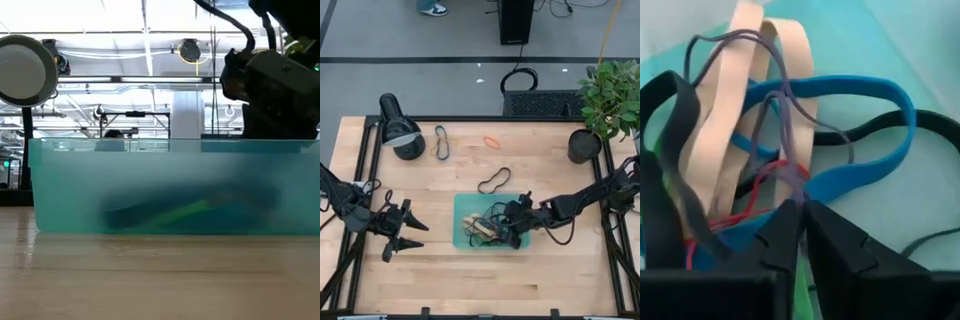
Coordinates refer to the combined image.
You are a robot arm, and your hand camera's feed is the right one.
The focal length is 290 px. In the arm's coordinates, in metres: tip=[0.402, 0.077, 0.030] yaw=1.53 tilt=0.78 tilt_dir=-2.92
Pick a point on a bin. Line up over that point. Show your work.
Bin: pixel (752, 169)
Spot straight below the gripper: (812, 227)
Offset right in the image ≈ -0.029 m
Offset up in the image ≈ 0.029 m
Image right, in the arm's axes = (cos(yaw), sin(yaw)) = (cos(1.53), sin(1.53)) = (0.041, 0.999)
Image up, in the arm's axes = (-sin(yaw), cos(yaw)) = (-0.999, 0.041)
Move = offset right · image right + offset up · image up = -0.029 · (0.041, 0.999) + 0.029 · (-0.999, 0.041) = (-0.030, -0.028) m
Target = tip + move = (0.402, 0.077) + (-0.030, -0.028) = (0.372, 0.049) m
Distance to move = √((-0.030)² + (-0.028)²) = 0.041 m
Already lined up (within 0.02 m)? 0.041 ≥ 0.02, so no
